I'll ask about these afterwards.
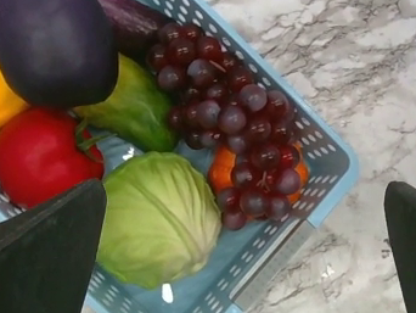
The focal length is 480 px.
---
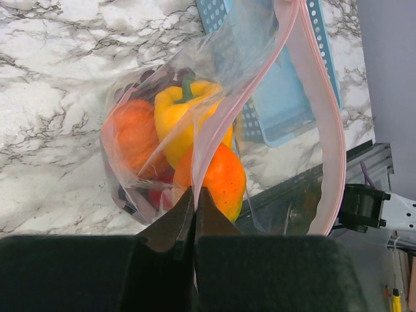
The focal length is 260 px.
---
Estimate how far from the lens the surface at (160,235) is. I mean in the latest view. Depth: 7.8 centimeters.
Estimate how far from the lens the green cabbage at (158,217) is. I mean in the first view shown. Around 33.8 centimeters.
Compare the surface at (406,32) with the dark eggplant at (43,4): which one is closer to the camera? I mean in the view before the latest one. Going with the dark eggplant at (43,4).
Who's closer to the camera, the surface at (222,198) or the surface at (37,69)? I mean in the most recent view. The surface at (222,198) is closest.
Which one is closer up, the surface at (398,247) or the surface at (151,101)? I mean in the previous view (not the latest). That's the surface at (398,247).
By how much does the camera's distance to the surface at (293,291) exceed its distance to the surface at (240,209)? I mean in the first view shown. 6.5 centimeters more distance.
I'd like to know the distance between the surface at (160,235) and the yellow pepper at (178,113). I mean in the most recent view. Roughly 13.3 centimeters in a straight line.
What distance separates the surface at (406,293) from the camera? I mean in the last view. Maybe 81.1 centimeters.
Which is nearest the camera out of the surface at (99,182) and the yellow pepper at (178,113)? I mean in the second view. The yellow pepper at (178,113) is closest.
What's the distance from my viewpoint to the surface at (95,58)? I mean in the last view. Its depth is about 35.3 centimeters.
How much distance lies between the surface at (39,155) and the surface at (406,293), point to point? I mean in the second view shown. That's roughly 107.1 centimeters.
